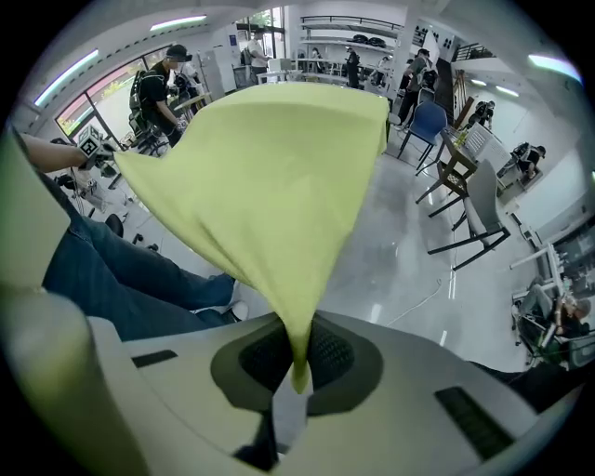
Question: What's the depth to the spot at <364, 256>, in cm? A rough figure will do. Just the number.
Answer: 111

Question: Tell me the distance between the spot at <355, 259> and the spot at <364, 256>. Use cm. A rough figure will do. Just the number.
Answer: 9

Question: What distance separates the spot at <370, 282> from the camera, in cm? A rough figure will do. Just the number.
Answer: 102

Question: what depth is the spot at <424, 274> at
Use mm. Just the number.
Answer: 1023

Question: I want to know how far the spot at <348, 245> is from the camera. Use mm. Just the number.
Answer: 1146

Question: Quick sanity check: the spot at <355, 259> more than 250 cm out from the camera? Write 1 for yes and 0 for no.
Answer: 0

